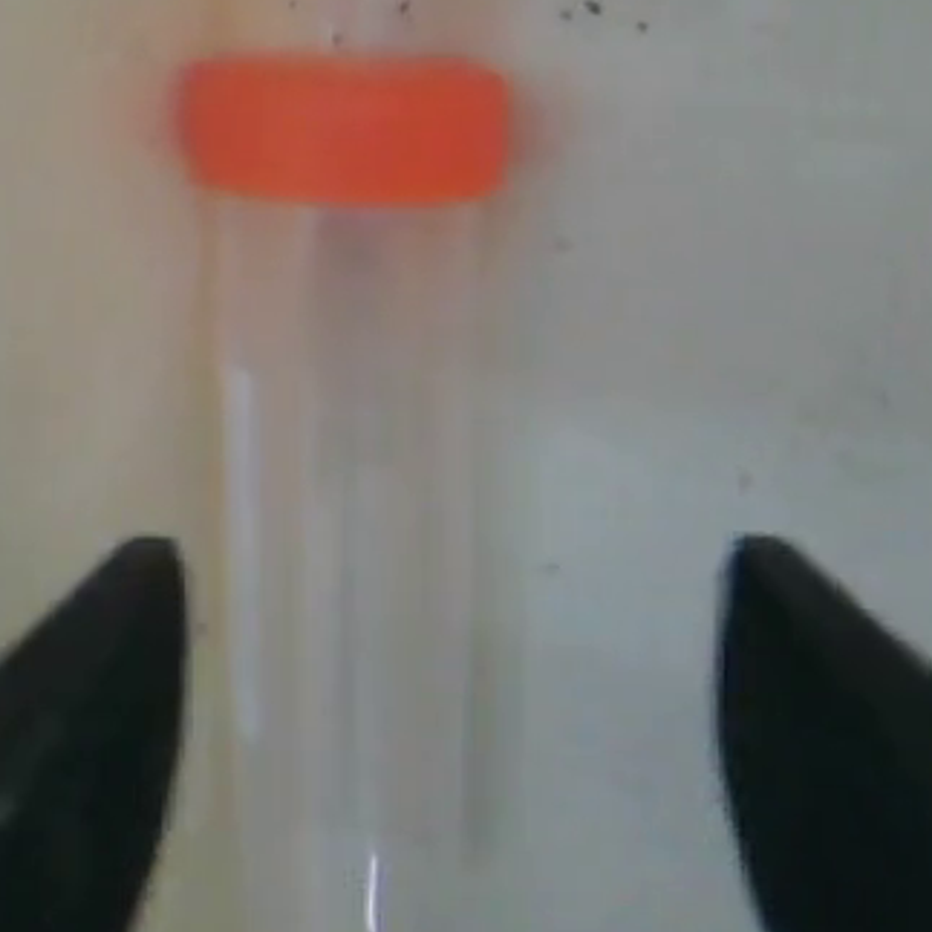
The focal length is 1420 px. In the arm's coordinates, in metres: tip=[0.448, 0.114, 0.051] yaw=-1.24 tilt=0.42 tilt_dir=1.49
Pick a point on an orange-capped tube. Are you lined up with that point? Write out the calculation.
Orange-capped tube: pixel (347, 171)
Spot straight below the gripper: (599, 476)
Offset right in the image ~ -0.021 m
Offset up in the image ~ 0.036 m
Image right, in the arm's axes = (cos(yaw), sin(yaw)) = (cos(-1.24), sin(-1.24)) = (0.325, -0.946)
Image up, in the arm's axes = (-sin(yaw), cos(yaw)) = (0.946, 0.325)
Move = offset right * image right + offset up * image up = -0.021 * (0.325, -0.946) + 0.036 * (0.946, 0.325) = (0.027, 0.032) m
Goal = tip + move = (0.448, 0.114) + (0.027, 0.032) = (0.475, 0.146) m
Length of the move = sqrt(0.027**2 + 0.032**2) = 0.042 m
Lined up (within 0.02 m)? 0.042 >= 0.02, so no
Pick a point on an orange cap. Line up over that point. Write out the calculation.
Orange cap: pixel (304, 128)
Spot straight below the gripper: (599, 476)
Offset right in the image ~ -0.026 m
Offset up in the image ~ 0.039 m
Image right, in the arm's axes = (cos(yaw), sin(yaw)) = (cos(-1.24), sin(-1.24)) = (0.325, -0.946)
Image up, in the arm's axes = (-sin(yaw), cos(yaw)) = (0.946, 0.325)
Move = offset right * image right + offset up * image up = -0.026 * (0.325, -0.946) + 0.039 * (0.946, 0.325) = (0.028, 0.037) m
Goal = tip + move = (0.448, 0.114) + (0.028, 0.037) = (0.476, 0.151) m
Length of the move = sqrt(0.028**2 + 0.037**2) = 0.046 m
Already lined up (within 0.02 m)? 0.046 >= 0.02, so no
